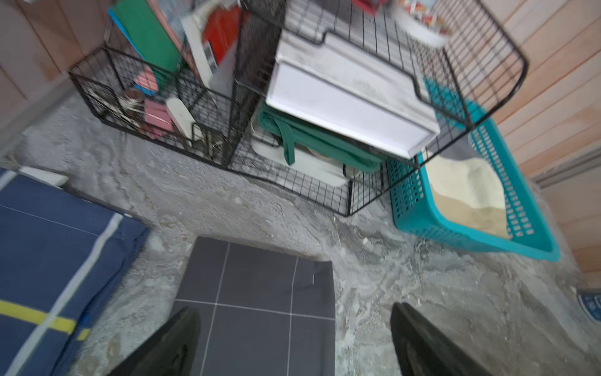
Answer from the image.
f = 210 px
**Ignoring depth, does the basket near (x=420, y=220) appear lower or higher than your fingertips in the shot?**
higher

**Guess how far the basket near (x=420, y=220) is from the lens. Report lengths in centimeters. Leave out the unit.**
32.1

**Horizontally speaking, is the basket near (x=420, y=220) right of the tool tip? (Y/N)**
Y

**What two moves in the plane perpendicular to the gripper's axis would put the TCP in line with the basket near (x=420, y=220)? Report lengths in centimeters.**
right by 19.0, then down by 9.5

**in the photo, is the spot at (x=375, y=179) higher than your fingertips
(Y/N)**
Y

